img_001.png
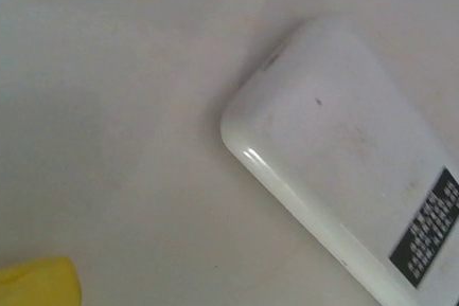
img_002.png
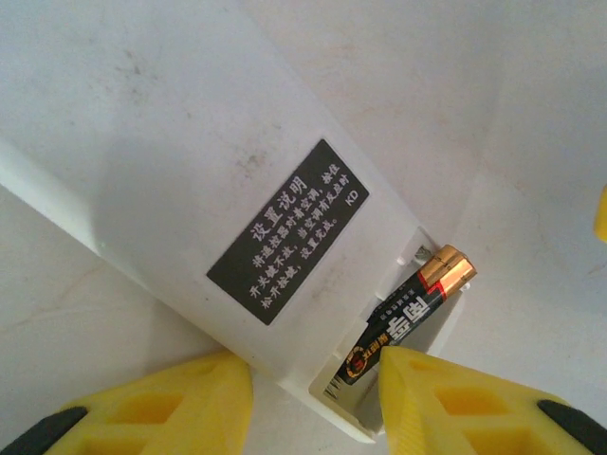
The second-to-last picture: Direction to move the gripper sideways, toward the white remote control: right.
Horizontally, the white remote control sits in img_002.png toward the left.
